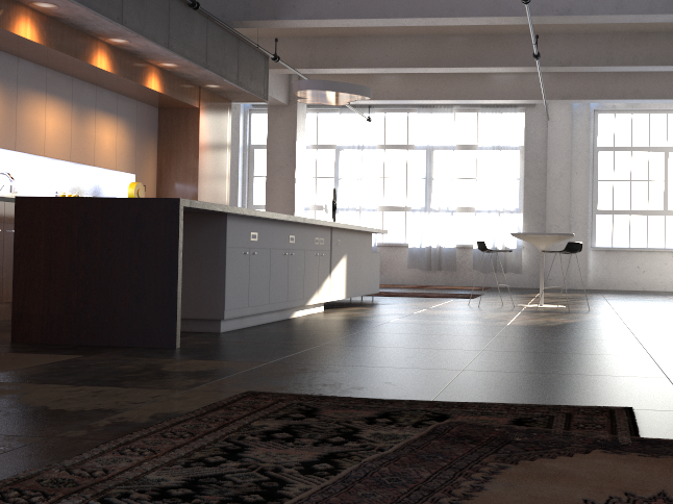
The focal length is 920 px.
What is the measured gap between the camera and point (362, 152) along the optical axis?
19.8 m

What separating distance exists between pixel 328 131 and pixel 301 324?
488 inches

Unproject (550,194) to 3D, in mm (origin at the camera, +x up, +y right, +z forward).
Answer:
(1196, 4410, 18700)

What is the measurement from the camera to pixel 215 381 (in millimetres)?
4520

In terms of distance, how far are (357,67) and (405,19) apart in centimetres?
311

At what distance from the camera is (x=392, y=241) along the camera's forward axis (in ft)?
64.9

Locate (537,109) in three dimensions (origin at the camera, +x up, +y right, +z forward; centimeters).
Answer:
(297, 417, 1891)

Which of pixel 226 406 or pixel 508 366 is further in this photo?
pixel 508 366

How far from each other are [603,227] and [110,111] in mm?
11399

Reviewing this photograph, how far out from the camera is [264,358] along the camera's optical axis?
18.1 ft

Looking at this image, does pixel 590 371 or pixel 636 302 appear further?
pixel 636 302

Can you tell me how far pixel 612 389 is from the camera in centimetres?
429

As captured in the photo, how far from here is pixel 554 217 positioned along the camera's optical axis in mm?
18673

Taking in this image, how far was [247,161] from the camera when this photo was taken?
20.5 metres

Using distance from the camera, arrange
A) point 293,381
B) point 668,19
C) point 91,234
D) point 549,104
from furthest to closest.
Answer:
1. point 549,104
2. point 668,19
3. point 91,234
4. point 293,381

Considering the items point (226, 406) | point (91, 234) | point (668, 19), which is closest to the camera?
point (226, 406)

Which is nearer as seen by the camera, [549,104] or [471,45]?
[471,45]

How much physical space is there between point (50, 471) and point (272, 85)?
46.9 feet

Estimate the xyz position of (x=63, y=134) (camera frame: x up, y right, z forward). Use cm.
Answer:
(122, -282, 997)

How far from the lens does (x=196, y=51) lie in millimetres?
10582

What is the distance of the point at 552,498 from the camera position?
2.24 m

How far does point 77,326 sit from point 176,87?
5634 mm

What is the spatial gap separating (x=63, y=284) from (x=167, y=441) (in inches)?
138
